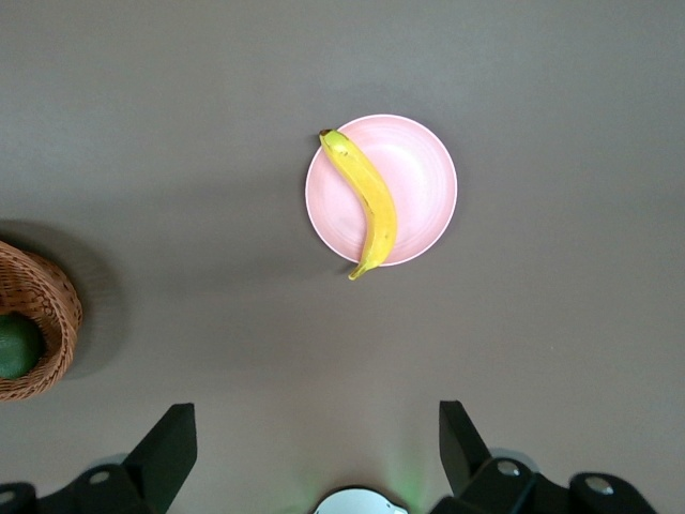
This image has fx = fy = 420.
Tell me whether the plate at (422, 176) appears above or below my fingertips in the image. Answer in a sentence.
The plate at (422, 176) appears above the fingertips in the image.
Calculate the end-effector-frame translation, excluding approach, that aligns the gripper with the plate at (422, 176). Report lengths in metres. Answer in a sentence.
To center the plate on the tool axis, the gripper moves 0.116 m right and 0.123 m up.
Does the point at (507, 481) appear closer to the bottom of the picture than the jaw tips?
Yes.
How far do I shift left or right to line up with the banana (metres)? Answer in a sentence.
For the fingers to line up with the banana, the hand should shift 0.041 m right.
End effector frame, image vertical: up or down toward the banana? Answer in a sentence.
Pointing the TCP at the banana means moving it in the image up.
